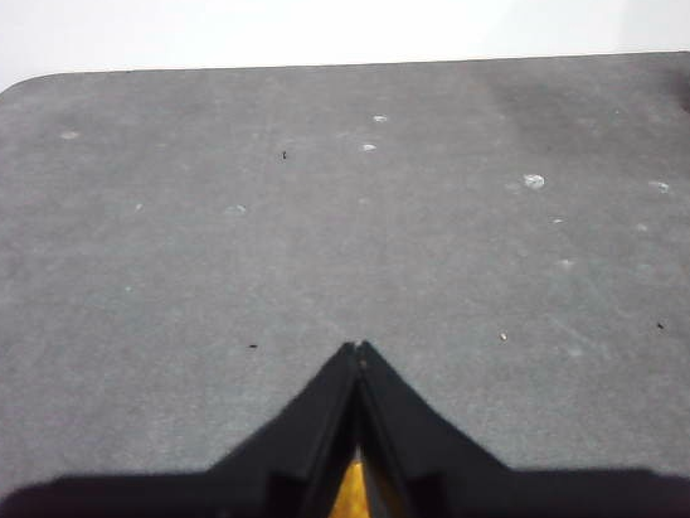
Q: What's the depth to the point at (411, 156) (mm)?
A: Roughly 493 mm
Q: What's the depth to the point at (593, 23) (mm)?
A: Roughly 709 mm
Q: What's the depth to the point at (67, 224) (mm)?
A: Roughly 415 mm
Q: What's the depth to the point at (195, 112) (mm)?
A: Roughly 596 mm
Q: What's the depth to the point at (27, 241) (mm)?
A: Roughly 399 mm
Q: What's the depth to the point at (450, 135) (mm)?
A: Roughly 530 mm
